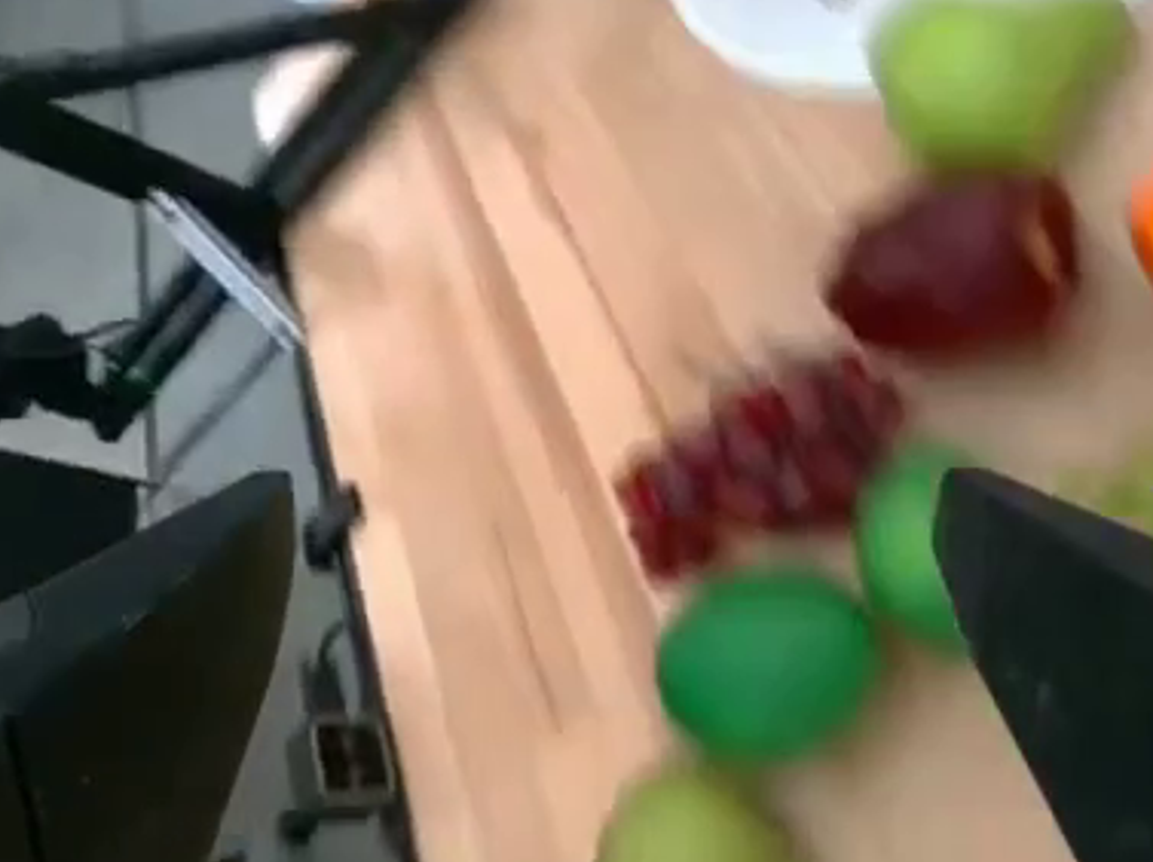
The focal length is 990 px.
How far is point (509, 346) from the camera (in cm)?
55.7
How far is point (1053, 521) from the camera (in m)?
0.089
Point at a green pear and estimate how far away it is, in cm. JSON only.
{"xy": [998, 59], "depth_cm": 32.9}
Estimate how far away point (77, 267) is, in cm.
351.4
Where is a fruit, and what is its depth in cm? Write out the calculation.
Pixel: (769, 658)
Edge pixels: (658, 686), (874, 643)
Apparent size = √((874 - 658)² + (686 - 643)²) = 220 px
Real size ≈ 7.7 cm
Distance from the camera = focal length · real size / apparent size = 990 · 7.7 / 220 = 34.6 cm
